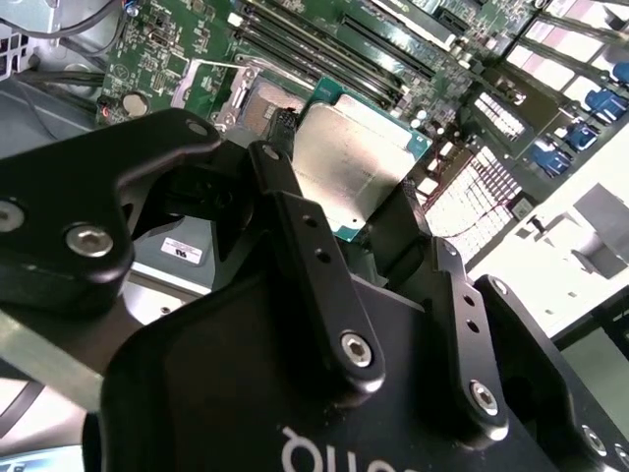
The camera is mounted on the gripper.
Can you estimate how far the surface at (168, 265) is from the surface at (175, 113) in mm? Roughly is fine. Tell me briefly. Roughly 198mm in a straight line.
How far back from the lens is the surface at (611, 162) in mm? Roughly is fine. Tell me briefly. About 214mm.
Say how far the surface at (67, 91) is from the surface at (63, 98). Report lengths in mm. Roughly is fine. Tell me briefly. Estimated: 8mm.
